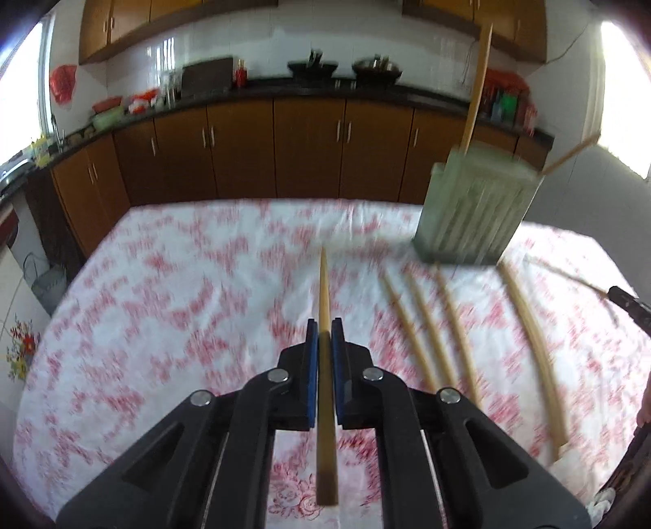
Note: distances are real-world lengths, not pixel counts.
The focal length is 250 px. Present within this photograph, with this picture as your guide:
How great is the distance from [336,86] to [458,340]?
4.677ft

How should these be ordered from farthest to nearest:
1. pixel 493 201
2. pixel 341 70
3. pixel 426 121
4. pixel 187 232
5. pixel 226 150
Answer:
1. pixel 341 70
2. pixel 226 150
3. pixel 426 121
4. pixel 187 232
5. pixel 493 201

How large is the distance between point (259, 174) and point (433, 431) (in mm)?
1447

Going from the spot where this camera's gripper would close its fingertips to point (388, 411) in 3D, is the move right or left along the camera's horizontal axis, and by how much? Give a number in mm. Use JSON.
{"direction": "right", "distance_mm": 18}

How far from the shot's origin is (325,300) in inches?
5.64

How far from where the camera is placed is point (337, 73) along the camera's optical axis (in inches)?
53.37

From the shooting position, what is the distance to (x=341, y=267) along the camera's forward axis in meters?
0.27

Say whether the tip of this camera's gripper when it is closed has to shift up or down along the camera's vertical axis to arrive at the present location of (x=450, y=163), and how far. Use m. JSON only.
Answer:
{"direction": "up", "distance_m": 0.133}

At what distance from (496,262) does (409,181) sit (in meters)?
1.23

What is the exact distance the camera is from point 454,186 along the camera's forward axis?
20.8 centimetres

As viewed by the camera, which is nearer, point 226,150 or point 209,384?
point 209,384

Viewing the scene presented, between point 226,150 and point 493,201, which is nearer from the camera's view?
point 493,201

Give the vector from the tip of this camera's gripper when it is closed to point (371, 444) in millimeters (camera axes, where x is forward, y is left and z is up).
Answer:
(7, -33, -88)

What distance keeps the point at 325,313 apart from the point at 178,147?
4.990 ft

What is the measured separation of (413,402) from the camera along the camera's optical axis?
0.07 m

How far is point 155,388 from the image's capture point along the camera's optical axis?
0.15 metres

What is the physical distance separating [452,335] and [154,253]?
35.6 cm

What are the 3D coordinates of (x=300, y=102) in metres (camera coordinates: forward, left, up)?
(1.068, 0.119, 0.826)

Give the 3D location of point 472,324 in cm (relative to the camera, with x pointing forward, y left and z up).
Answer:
(21.5, -15.0, -5.9)

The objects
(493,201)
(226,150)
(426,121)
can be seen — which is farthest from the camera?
(226,150)

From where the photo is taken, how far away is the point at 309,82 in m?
1.18

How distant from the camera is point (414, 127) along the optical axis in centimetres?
115.0

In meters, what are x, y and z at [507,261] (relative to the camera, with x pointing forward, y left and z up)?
(0.296, -0.270, 0.006)

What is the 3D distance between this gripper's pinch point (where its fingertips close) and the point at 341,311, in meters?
0.10

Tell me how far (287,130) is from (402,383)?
4.410ft

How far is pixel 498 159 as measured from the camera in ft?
0.75

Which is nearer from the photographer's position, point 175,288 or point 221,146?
point 175,288
